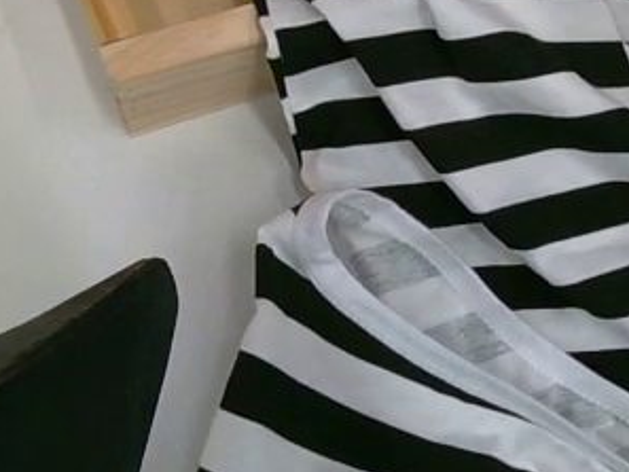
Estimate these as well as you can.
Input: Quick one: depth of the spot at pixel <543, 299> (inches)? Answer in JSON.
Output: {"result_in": 13.3}
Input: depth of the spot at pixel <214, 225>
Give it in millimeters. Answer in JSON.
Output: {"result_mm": 349}
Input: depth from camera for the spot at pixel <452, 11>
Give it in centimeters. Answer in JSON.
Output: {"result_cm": 30.5}
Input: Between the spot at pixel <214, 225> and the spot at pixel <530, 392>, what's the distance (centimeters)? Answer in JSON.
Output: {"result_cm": 14.4}
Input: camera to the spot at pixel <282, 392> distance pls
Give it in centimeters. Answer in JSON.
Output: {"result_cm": 29.0}
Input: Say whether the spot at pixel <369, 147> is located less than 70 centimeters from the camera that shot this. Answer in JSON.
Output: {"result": true}
